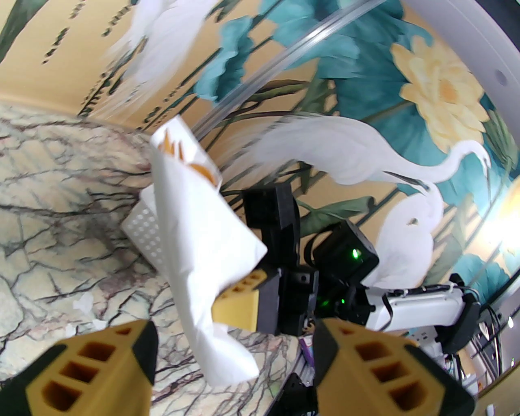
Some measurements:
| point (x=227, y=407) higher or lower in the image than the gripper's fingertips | lower |
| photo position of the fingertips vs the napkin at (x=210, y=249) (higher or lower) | lower |
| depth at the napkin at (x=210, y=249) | 18.5 centimeters |
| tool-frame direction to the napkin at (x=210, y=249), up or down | down |
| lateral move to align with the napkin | 0.9 centimeters left |
